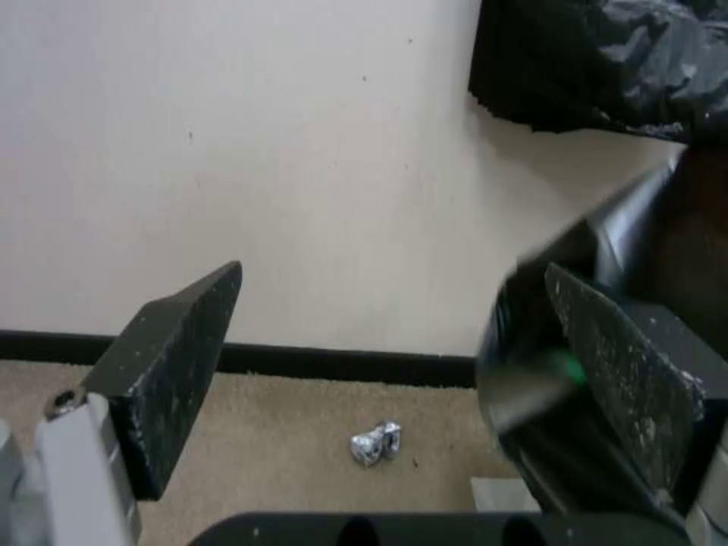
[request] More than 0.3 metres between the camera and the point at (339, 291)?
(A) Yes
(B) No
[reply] (A)
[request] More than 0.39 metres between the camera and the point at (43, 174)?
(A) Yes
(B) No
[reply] (A)
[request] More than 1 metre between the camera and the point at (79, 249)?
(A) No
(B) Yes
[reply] (A)
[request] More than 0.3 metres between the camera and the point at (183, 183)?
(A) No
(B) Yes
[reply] (B)
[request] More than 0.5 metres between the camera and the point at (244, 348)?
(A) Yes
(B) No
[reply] (A)
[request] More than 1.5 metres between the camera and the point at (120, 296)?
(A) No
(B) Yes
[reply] (A)
